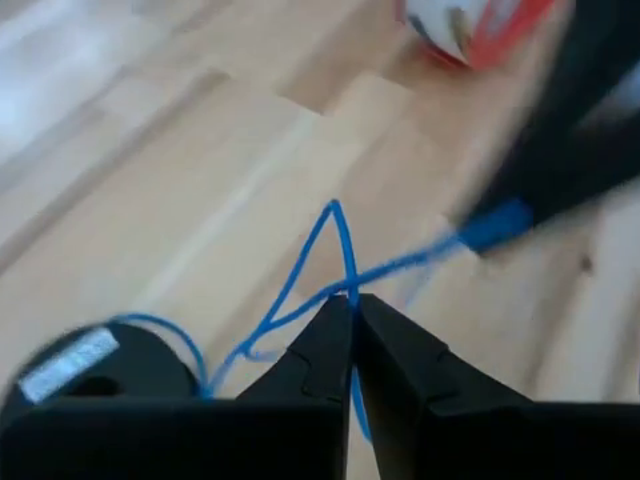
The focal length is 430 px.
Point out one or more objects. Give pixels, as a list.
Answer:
- thin blue cord (314, 272)

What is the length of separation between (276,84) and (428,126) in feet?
0.33

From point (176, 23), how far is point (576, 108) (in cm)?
30.1

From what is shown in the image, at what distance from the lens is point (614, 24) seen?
88mm

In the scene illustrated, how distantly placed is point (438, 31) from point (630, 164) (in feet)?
0.64

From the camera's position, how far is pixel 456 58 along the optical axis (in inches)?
10.76

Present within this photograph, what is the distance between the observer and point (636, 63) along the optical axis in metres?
0.09

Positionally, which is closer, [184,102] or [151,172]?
[151,172]

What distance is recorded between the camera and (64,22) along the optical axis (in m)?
0.31

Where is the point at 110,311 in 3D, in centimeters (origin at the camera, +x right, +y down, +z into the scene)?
(-9.9, 3.4, 19.9)

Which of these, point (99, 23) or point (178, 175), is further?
point (99, 23)

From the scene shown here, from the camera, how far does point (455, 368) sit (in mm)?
67

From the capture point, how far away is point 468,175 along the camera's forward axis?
25.3 cm

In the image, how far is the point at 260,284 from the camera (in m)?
0.21

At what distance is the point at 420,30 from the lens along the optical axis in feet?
0.87

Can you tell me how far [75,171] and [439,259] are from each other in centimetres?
20.7

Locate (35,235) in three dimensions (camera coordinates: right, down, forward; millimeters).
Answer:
(-148, -2, 216)

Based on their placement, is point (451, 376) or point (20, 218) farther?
point (20, 218)
